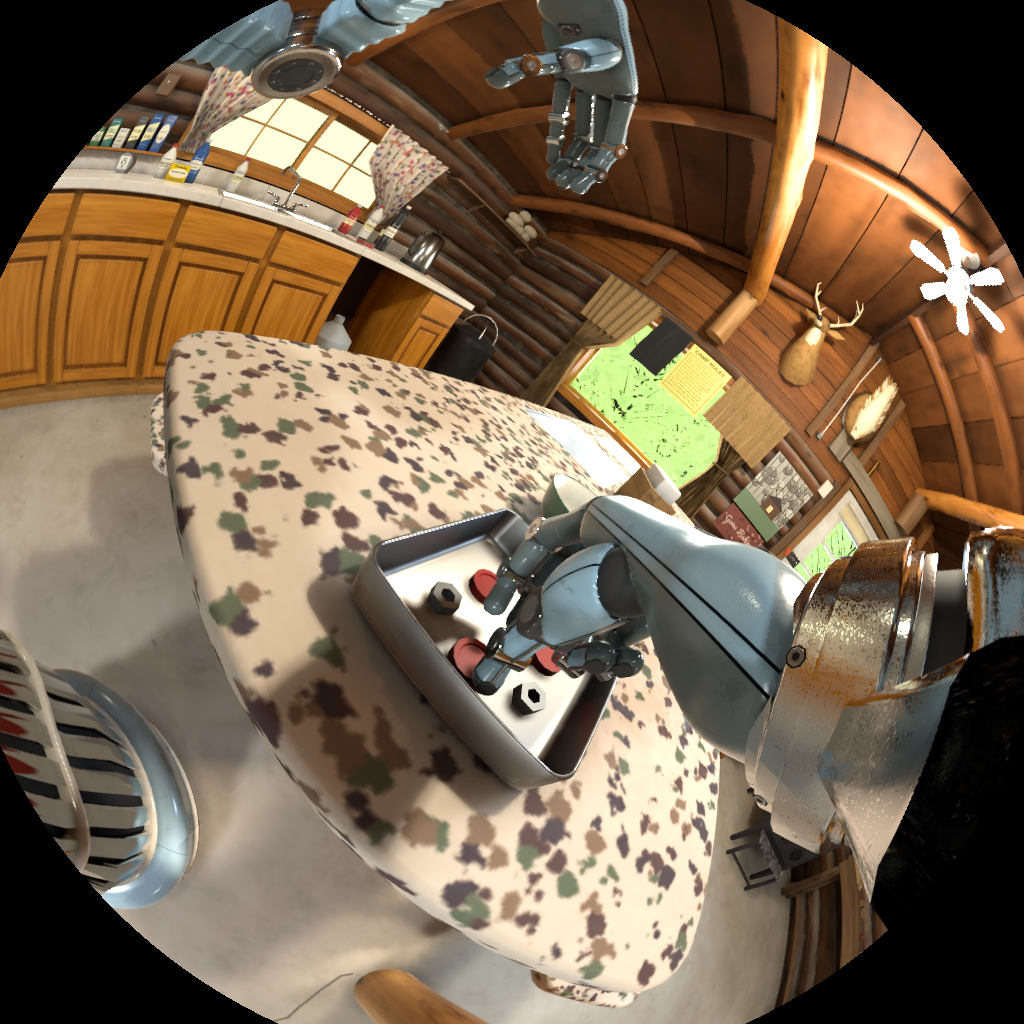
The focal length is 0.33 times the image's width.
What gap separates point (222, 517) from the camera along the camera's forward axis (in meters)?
0.153

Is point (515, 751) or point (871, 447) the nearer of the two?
point (515, 751)

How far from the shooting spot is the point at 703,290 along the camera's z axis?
203.2 centimetres

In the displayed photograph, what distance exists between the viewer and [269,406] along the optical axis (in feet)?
0.796

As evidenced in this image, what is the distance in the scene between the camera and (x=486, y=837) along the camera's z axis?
0.120m

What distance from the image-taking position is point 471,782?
0.144 meters

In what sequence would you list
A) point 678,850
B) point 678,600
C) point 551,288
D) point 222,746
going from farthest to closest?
1. point 551,288
2. point 222,746
3. point 678,850
4. point 678,600

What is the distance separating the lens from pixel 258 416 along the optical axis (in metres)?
0.226

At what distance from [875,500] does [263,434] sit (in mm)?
3317

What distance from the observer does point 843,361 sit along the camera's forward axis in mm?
1561

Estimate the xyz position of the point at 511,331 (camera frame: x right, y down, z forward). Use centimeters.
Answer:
(-0.5, -169.8, 288.4)

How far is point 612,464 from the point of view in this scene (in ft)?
3.793

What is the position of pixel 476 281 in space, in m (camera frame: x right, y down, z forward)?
(-0.325, -2.113, 2.603)

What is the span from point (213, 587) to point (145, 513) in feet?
3.765

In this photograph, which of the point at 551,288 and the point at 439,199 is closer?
the point at 439,199

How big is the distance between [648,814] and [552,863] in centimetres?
11.3

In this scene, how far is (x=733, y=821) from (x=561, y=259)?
184.41 inches

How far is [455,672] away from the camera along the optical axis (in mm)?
151

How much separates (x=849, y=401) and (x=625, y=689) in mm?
2990

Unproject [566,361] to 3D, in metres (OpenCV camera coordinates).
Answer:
(0.449, -1.240, 2.584)

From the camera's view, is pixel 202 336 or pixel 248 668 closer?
pixel 248 668

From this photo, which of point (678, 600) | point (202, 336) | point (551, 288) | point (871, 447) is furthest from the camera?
point (551, 288)

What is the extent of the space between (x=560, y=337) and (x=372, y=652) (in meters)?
3.044
